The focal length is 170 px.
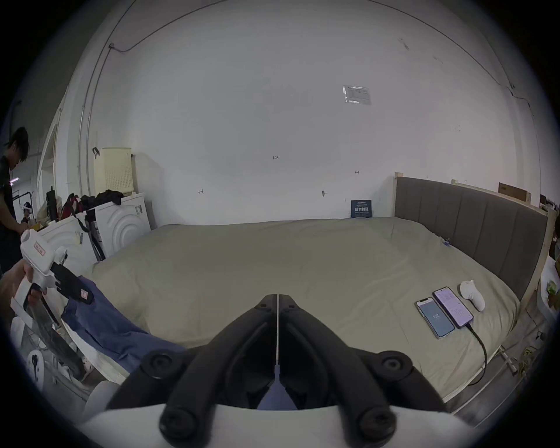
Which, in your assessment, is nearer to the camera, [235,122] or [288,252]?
[288,252]

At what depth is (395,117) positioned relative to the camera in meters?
0.948

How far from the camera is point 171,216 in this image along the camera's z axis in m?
1.339

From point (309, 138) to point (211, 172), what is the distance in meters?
0.793

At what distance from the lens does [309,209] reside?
1.234 meters

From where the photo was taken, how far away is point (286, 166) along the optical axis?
3.787 ft

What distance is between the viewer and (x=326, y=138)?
1072 mm

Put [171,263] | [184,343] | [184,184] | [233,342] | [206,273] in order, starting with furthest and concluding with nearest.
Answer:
[184,184] → [171,263] → [206,273] → [184,343] → [233,342]

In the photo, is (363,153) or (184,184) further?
(184,184)

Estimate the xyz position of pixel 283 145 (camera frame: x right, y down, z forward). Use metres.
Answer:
(0.023, -0.565, 1.111)

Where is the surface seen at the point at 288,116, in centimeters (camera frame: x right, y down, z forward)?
(5.7, -78.4, 104.1)

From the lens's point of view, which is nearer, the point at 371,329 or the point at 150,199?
the point at 371,329

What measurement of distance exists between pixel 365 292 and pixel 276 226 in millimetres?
732

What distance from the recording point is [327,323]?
1.136 feet

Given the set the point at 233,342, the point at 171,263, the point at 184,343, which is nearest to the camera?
the point at 233,342

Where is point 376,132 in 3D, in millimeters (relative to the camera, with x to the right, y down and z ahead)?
(743, -711, 1012)

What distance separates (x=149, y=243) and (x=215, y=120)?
1.029 m

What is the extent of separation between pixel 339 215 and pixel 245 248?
79.5 centimetres

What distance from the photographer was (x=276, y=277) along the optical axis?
544 millimetres

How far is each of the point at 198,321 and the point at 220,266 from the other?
0.283 meters

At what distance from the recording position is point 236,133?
1.099 meters

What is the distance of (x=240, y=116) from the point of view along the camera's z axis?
105.7 cm

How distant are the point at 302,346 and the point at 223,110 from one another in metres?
1.432
